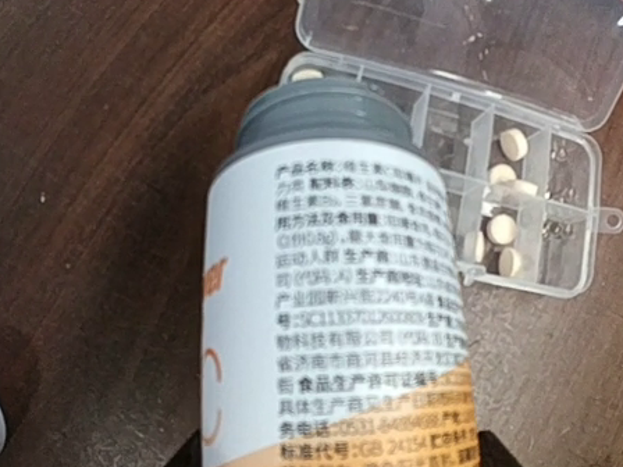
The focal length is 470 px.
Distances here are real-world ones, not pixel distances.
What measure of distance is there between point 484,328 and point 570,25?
0.117 meters

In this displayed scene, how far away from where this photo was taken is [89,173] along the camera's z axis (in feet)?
0.535

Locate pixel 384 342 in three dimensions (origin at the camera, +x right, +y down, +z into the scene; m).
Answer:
(0.011, 0.016, 0.068)

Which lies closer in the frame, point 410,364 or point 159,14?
point 410,364

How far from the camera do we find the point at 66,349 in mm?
154

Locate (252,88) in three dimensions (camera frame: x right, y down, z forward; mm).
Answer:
(-23, -55, 172)

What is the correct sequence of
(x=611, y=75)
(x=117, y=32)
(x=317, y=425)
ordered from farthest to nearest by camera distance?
(x=117, y=32) → (x=611, y=75) → (x=317, y=425)

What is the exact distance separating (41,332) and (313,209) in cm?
13.5

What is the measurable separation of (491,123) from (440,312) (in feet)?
0.376

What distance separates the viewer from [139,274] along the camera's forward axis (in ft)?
0.524

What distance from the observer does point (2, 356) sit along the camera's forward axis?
151 millimetres

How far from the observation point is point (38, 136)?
16.3 centimetres

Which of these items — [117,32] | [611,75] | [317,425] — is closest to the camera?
[317,425]

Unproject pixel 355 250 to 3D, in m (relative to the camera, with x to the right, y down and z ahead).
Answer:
(0.007, 0.003, 0.073)

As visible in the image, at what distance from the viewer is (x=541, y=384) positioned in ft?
0.538

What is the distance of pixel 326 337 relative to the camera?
68mm

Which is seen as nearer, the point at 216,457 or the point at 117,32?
the point at 216,457

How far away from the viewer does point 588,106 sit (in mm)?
158

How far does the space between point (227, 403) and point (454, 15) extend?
14.2 centimetres

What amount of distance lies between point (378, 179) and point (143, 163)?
0.115 metres

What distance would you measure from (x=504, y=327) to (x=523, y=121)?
8.0 centimetres

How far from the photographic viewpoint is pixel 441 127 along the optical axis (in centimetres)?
16.6

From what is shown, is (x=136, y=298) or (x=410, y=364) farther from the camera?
(x=136, y=298)
